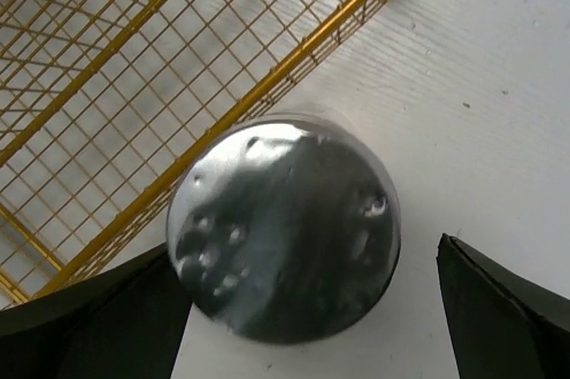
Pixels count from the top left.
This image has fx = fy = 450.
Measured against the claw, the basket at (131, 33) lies left.
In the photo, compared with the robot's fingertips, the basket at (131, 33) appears higher.
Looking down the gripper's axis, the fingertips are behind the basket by 129 millimetres.
